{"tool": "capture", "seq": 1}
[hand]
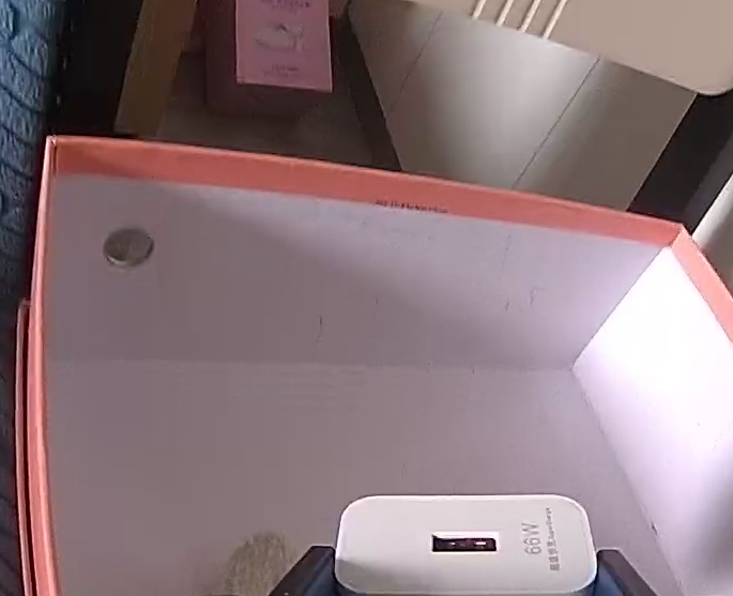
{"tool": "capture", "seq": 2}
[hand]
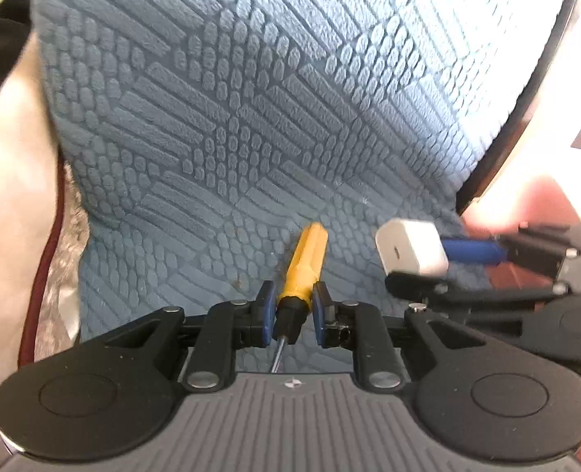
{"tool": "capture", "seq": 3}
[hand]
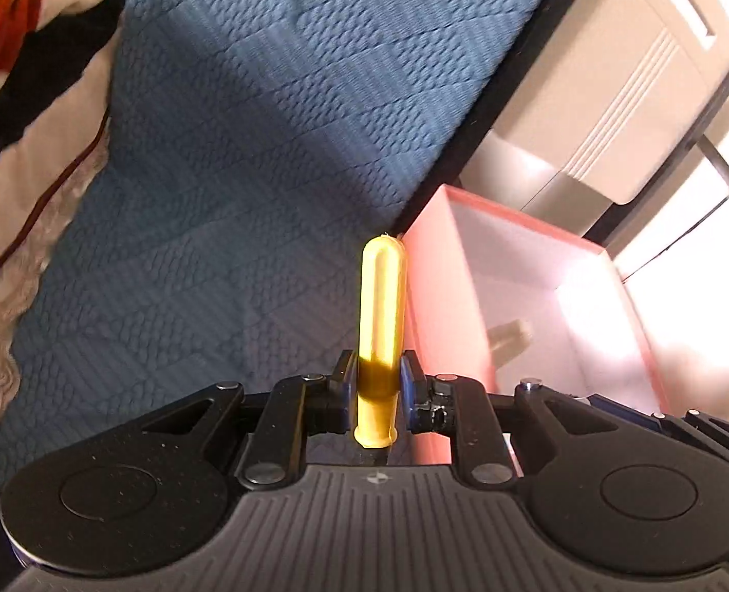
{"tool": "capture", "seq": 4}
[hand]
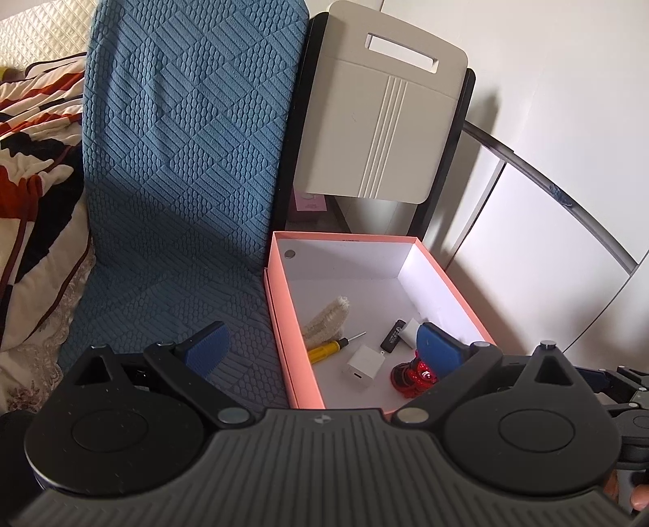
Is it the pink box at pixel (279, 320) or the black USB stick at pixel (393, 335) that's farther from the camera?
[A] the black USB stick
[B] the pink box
A
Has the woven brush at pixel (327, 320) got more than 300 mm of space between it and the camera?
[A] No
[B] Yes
B
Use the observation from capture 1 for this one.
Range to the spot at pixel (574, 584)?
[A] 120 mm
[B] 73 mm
A
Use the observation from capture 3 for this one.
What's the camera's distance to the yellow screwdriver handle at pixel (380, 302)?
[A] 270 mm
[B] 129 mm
B
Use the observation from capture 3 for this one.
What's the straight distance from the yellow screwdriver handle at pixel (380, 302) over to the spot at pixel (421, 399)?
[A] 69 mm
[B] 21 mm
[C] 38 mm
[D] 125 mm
C
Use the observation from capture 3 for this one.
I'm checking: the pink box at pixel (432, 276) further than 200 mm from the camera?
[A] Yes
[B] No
A
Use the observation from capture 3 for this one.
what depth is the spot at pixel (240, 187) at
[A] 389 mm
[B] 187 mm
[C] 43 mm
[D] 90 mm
A
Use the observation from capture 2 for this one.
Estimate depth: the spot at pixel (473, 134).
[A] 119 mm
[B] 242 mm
B
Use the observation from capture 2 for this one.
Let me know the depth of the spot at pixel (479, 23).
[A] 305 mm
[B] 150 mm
B
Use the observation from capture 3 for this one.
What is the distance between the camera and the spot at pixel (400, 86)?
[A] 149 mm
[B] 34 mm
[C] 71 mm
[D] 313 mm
D
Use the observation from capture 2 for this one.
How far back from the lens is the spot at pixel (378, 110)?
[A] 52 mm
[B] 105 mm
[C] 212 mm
C
